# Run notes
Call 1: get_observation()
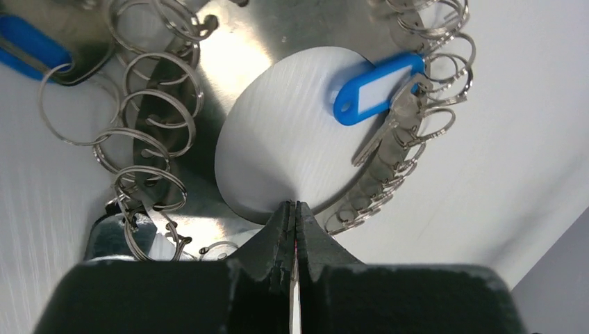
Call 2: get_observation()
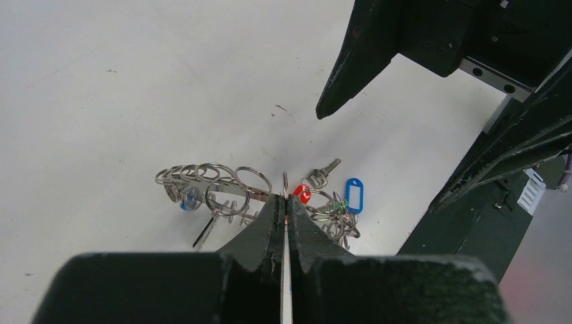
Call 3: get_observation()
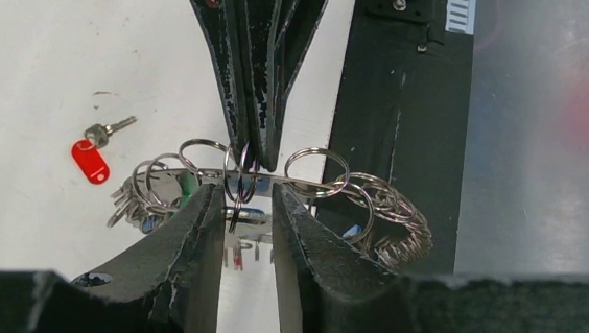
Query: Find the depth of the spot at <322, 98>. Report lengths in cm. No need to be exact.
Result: 46 cm
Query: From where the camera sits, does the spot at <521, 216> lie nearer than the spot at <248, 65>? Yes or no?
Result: no
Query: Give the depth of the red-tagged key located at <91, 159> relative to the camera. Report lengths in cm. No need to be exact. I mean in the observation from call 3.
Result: 42 cm
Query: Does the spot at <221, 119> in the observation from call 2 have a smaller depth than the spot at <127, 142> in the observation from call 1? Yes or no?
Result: no
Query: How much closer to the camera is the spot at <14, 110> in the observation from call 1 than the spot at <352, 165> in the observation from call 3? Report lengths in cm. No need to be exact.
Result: 37 cm
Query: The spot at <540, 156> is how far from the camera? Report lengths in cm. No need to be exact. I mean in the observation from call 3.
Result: 46 cm
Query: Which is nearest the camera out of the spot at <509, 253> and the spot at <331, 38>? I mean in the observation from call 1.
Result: the spot at <331, 38>
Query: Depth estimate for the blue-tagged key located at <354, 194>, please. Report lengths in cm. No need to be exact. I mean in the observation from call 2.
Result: 37 cm
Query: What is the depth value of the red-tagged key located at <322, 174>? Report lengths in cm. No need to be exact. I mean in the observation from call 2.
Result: 37 cm
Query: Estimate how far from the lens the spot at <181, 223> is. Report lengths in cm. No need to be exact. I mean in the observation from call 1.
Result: 12 cm
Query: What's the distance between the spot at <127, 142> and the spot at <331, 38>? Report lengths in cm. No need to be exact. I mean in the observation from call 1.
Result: 7 cm
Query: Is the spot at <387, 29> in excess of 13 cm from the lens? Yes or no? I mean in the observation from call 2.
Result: yes
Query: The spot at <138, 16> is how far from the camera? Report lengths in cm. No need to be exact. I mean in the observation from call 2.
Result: 40 cm
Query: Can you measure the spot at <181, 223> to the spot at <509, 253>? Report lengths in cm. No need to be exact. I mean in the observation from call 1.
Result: 47 cm
